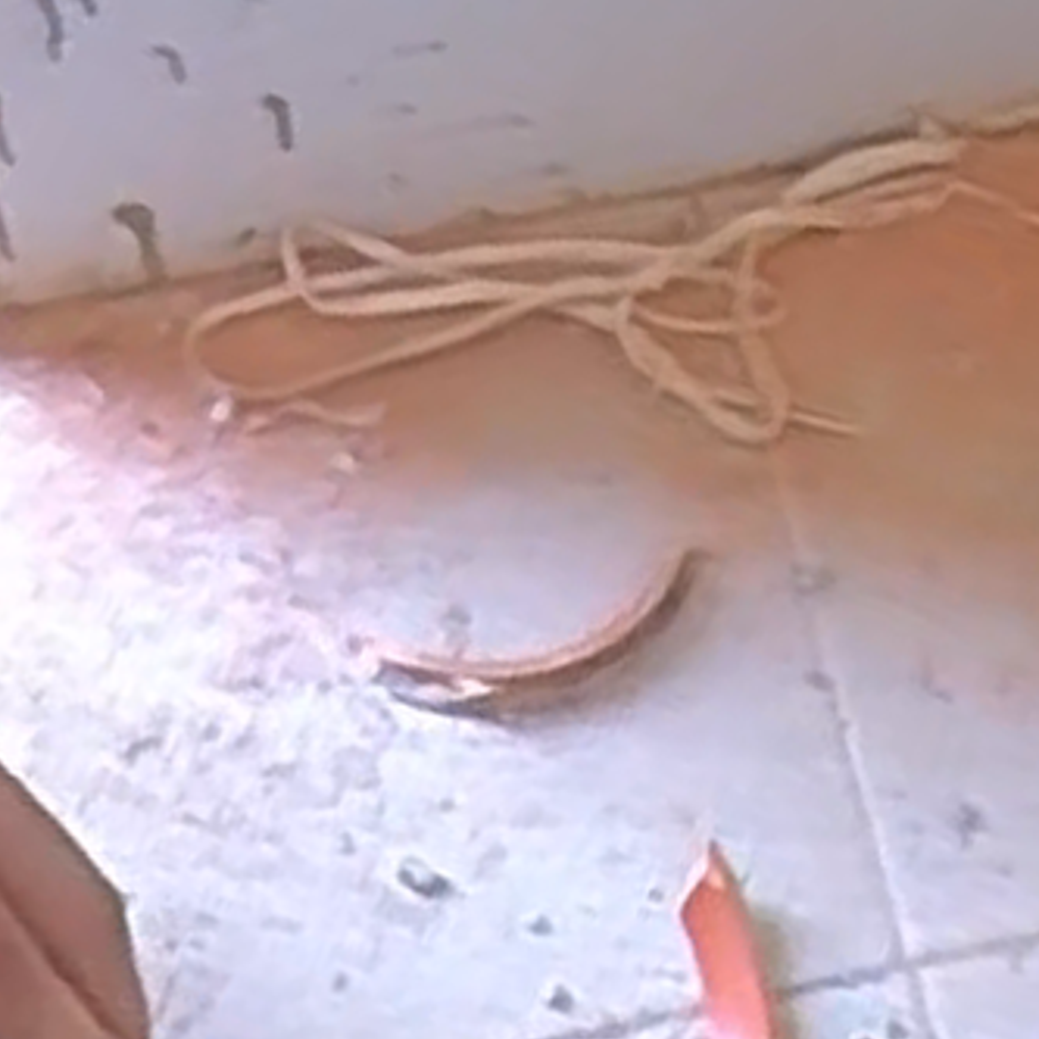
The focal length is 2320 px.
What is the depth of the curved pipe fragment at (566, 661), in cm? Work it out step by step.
Edges: (375, 680), (697, 573)
Real size ≈ 8.8 cm
Size in the image = √((697 - 375)² + (680 - 573)²) = 339 px
Depth = focal length × real size / size in the image = 2320 × 8.8 / 339 = 60.2 cm
